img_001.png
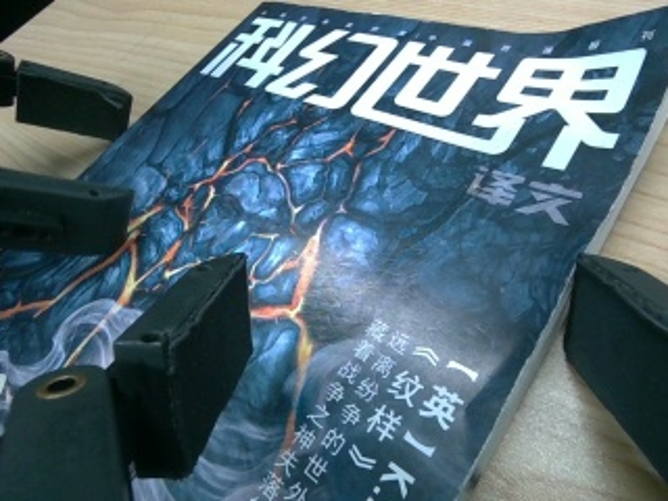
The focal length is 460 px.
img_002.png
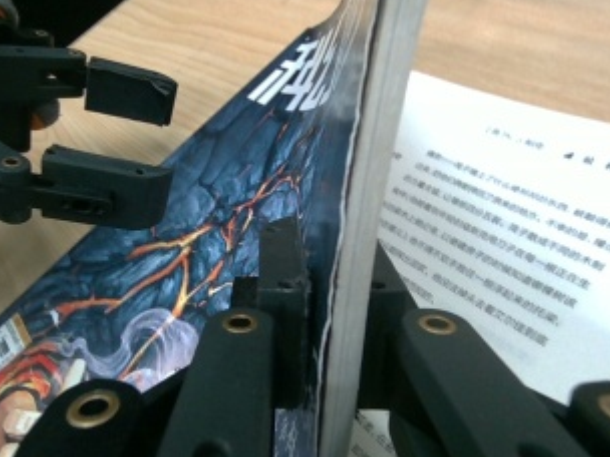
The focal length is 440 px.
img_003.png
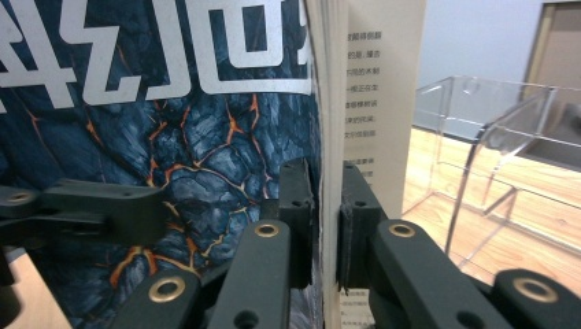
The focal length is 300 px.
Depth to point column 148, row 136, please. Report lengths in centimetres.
15 cm

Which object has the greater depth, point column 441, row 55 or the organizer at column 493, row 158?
point column 441, row 55

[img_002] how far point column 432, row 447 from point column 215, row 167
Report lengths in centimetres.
15 cm

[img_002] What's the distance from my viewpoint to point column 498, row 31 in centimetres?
20 cm

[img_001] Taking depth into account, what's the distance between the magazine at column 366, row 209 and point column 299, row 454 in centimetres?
7 cm

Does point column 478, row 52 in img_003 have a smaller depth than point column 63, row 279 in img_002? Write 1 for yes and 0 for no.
0

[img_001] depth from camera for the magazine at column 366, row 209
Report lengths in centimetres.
13 cm

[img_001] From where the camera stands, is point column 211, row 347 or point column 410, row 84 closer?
point column 211, row 347

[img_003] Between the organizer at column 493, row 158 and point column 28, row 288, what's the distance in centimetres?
46 cm

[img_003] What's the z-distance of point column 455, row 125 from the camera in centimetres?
32 cm

